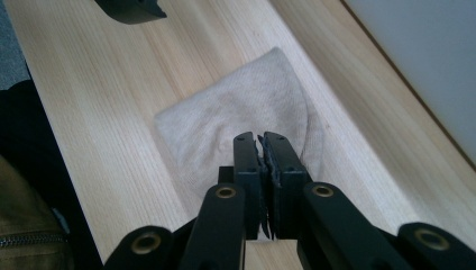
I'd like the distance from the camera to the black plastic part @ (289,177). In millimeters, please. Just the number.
68
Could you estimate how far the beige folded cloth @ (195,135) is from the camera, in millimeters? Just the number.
154
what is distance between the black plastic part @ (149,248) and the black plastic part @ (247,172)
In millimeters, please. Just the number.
31
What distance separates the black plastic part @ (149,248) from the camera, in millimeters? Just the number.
53
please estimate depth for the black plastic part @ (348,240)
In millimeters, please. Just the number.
50
